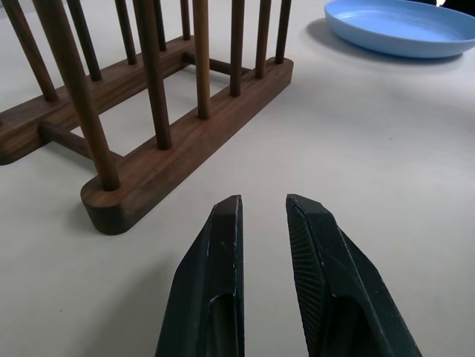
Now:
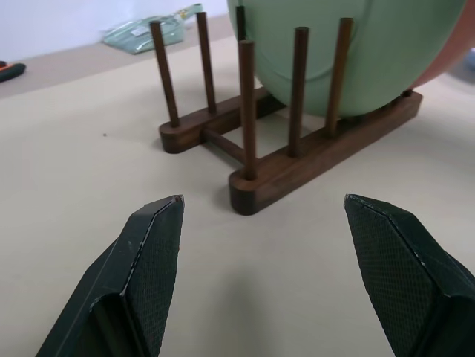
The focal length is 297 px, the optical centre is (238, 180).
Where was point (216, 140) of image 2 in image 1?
[63, 139]
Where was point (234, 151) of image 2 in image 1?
[89, 151]
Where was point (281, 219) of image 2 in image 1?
[162, 230]
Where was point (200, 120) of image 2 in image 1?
[34, 113]
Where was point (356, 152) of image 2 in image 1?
[237, 129]
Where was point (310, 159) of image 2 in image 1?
[186, 148]
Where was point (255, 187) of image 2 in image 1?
[120, 199]
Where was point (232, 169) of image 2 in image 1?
[90, 175]
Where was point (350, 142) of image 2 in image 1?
[229, 120]
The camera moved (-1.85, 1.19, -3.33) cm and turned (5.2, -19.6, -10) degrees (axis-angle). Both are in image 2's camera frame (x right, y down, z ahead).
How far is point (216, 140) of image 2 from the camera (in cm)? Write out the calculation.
Match in image 1: (63, 139)
Lens distortion: small
Corrected for the turn = (63, 139) rotated by (-5.2, 19.6, 10) degrees = (187, 152)
Parallax in x = 187 - 216 = -29 px
Pixels from centre = 187 - 238 = -51 px
Depth = (focal length × move right - pixels from centre × move ahead) / parallax = (297 × (-1.85) - (-51) × (-3.33)) / (-29) = (-549.45 - 169.83) / (-29) = -719.28 / (-29) = 24.8 cm
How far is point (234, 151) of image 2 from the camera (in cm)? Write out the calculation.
Match in image 1: (89, 151)
Lens distortion: small
Corrected for the turn = (89, 151) rotated by (-5.2, 19.6, 10) degrees = (206, 165)
Parallax in x = 206 - 234 = -28 px
Pixels from centre = 206 - 238 = -32 px
Depth = (focal length × move right - pixels from centre × move ahead) / parallax = (297 × (-1.85) - (-32) × (-3.33)) / (-28) = (-549.45 - 106.56) / (-28) = -656.01 / (-28) = 23.4 cm
